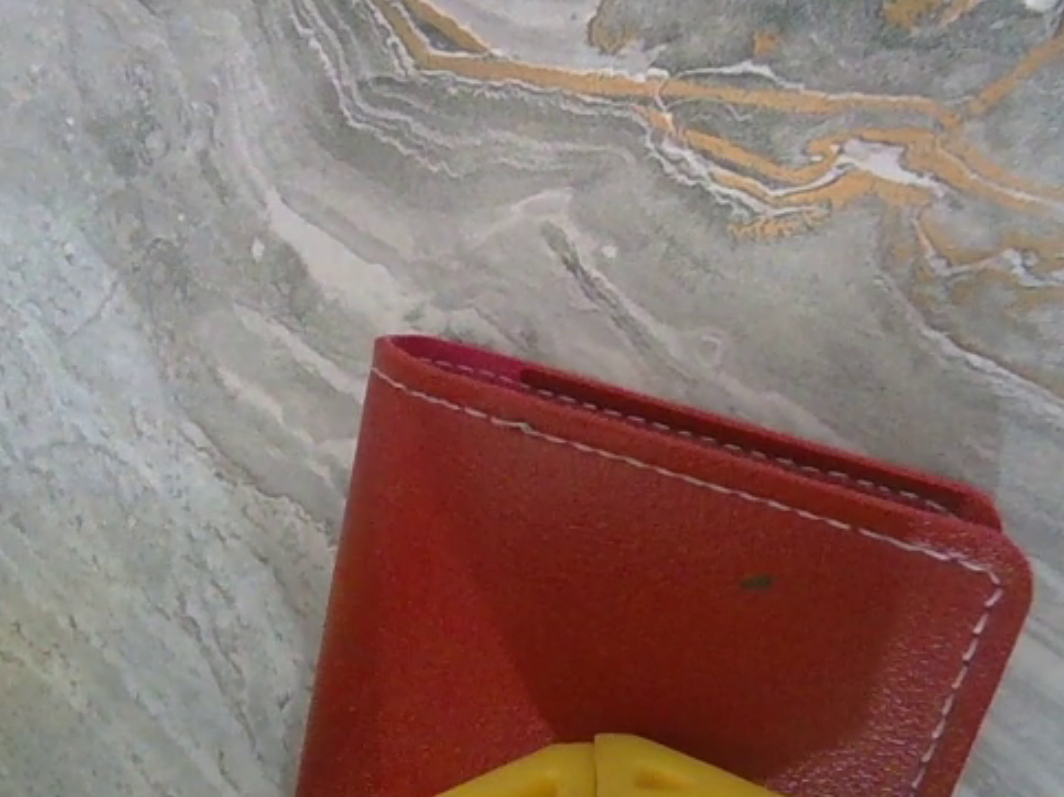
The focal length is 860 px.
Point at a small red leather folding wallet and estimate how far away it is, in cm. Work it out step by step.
Pixel: (578, 558)
Endpoints: (334, 592), (986, 709)
Size in the image = sqrt((986 - 334)^2 + (709 - 592)^2) = 662 px
Real size: about 7.3 cm
Distance from the camera = focal length * real size / size in the image = 860 * 7.3 / 662 = 9.5 cm
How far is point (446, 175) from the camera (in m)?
0.11
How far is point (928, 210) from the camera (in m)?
0.09
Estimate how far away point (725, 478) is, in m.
0.09
